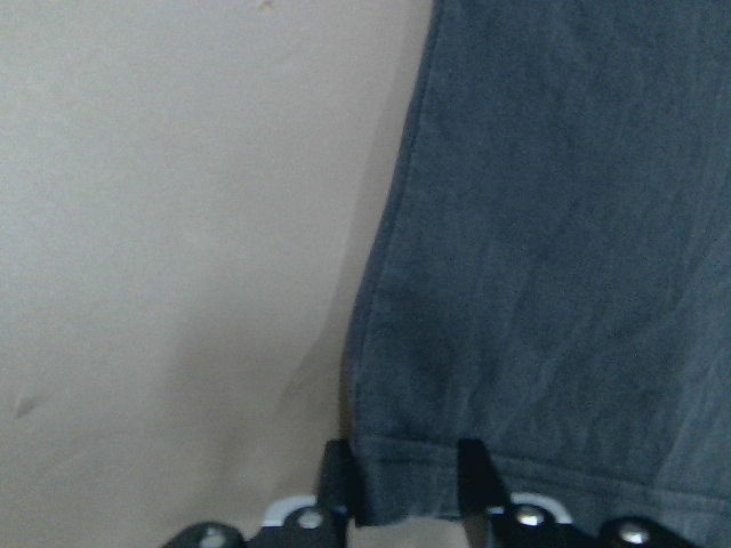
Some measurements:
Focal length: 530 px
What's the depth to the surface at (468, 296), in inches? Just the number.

7.0

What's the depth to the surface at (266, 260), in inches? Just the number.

6.0

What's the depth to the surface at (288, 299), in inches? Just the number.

6.1

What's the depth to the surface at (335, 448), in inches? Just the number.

5.7

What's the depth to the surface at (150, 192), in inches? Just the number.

5.5

